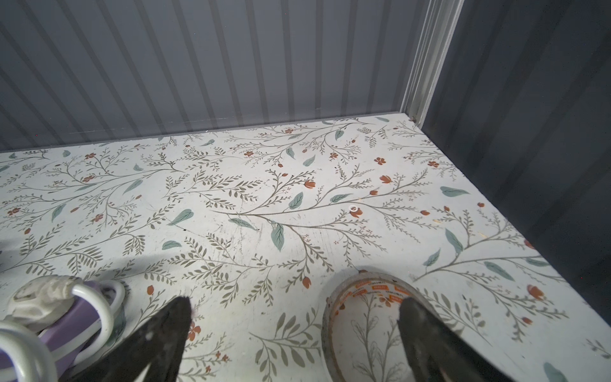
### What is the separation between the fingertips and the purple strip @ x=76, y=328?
18.4 centimetres

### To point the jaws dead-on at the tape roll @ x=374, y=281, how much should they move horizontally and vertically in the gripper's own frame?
6.5 centimetres to the right and 6.1 centimetres down

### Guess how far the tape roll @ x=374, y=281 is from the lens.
18.3 centimetres

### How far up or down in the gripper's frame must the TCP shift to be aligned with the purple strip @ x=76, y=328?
7.2 centimetres down

